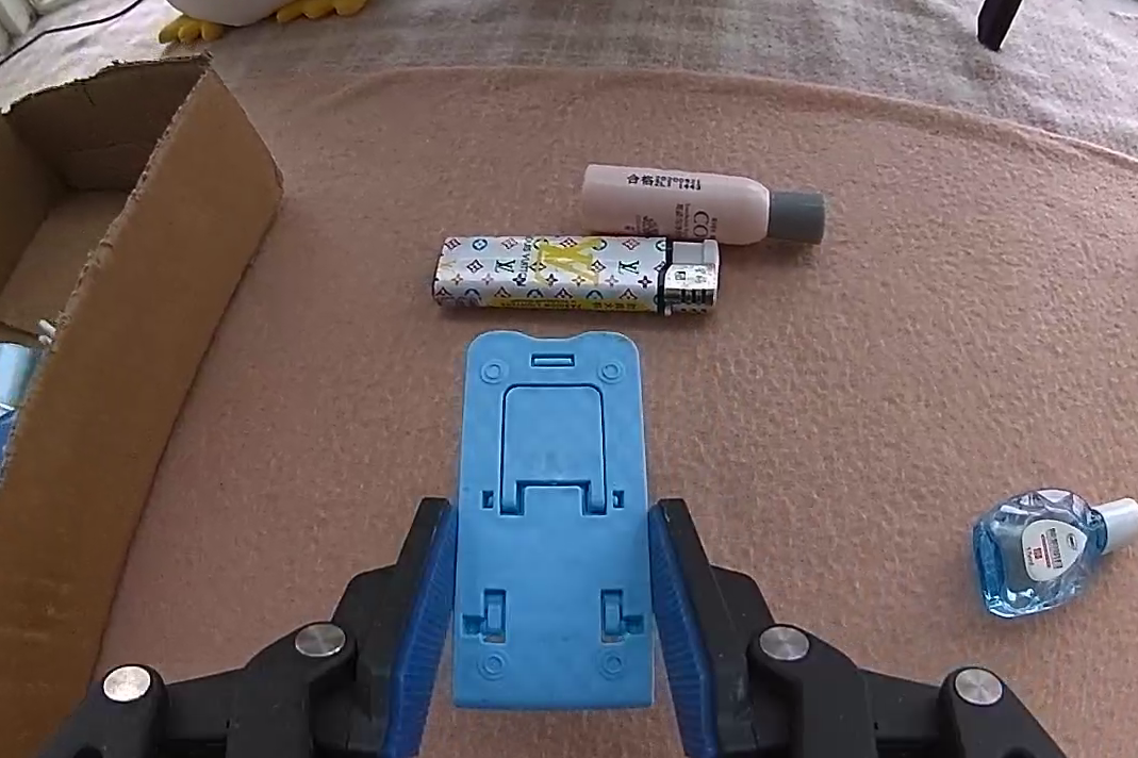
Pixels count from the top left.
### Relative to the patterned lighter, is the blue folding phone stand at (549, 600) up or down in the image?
down

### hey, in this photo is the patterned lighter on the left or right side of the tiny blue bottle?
left

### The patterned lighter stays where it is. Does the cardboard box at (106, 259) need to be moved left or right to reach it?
right

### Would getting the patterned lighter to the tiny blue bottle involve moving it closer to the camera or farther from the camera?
closer

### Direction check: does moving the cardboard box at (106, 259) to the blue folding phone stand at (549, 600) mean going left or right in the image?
right

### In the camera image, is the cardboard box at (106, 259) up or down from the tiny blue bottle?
up

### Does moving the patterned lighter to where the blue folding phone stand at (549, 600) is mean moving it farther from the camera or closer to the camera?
closer

